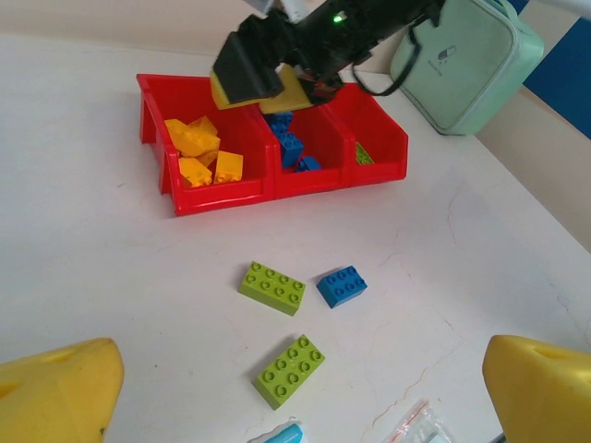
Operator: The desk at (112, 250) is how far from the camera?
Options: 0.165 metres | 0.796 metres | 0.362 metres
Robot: 0.362 metres
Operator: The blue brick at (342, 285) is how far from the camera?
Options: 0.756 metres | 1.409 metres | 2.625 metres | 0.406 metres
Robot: 0.406 metres
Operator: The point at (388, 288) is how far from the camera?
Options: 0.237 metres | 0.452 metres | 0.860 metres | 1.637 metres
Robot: 0.452 metres
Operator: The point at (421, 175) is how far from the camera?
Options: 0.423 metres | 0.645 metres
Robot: 0.645 metres
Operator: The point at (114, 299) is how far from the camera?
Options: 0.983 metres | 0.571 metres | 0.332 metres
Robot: 0.332 metres
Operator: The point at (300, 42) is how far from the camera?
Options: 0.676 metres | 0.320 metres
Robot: 0.320 metres
